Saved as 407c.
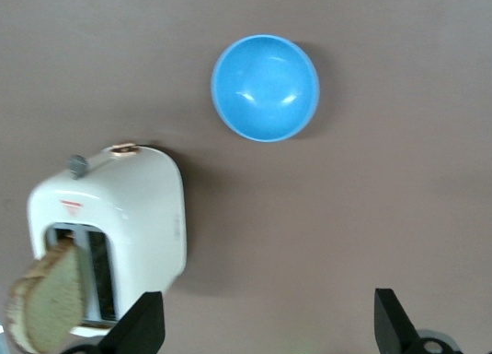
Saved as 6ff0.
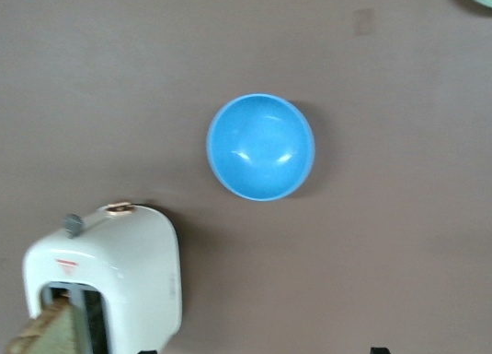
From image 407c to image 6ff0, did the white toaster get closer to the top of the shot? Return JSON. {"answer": "no"}
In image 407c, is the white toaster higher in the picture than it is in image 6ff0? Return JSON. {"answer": "yes"}
